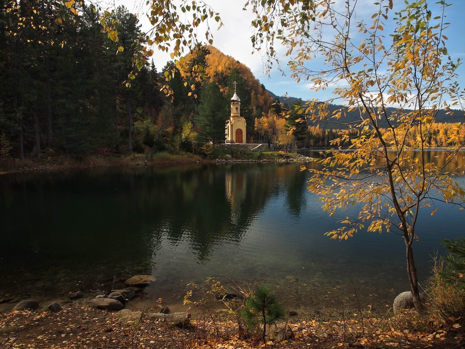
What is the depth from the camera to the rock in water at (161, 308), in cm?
615.6
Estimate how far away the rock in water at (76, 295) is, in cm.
673.4
